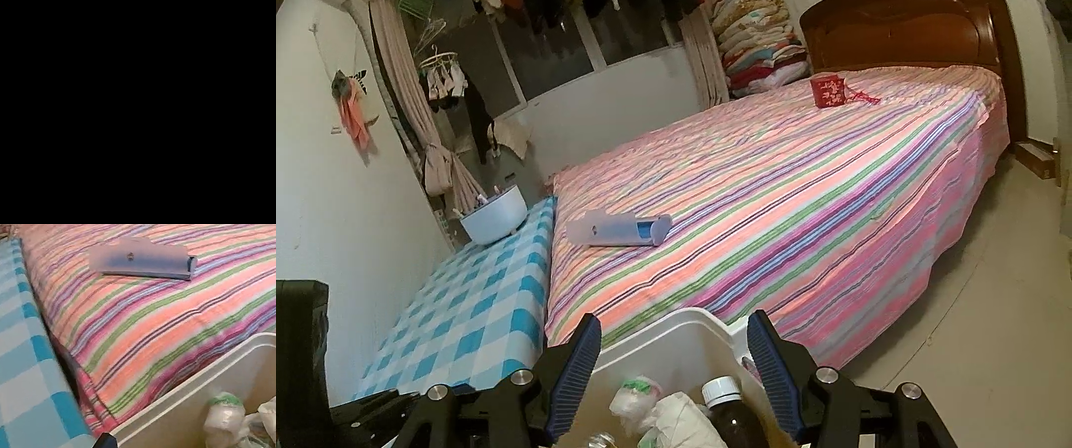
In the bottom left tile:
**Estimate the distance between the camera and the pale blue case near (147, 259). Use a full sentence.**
The distance from the camera to the pale blue case near (147, 259) is 338 mm.

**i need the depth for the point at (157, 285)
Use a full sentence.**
The distance from the camera to the point at (157, 285) is 350 mm.

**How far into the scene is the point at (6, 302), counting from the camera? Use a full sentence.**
In this image, the depth of the point at (6, 302) is roughly 417 mm.

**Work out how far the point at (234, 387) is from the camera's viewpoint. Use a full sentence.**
The distance from the camera to the point at (234, 387) comes out to 244 mm.

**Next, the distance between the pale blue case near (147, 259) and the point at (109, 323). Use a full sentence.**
distance from the pale blue case near (147, 259) to the point at (109, 323) is roughly 102 mm

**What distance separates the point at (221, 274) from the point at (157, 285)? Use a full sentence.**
From the point at (221, 274) to the point at (157, 285) it is 97 mm.

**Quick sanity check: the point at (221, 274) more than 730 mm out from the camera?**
No.

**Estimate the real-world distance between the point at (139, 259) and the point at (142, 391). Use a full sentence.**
The estimated distance from the point at (142, 391) to the point at (139, 259) is 180 mm.

